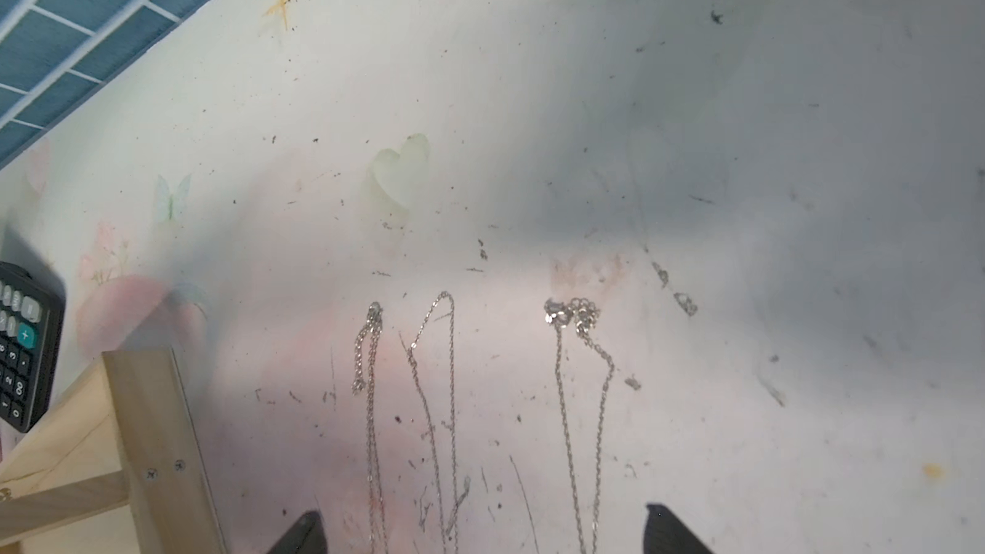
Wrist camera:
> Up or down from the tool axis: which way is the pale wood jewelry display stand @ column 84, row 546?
Move the gripper down.
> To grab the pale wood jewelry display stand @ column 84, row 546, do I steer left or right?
Going by the photo, left.
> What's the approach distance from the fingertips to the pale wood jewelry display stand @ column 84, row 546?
About 14.3 centimeters, forward only.
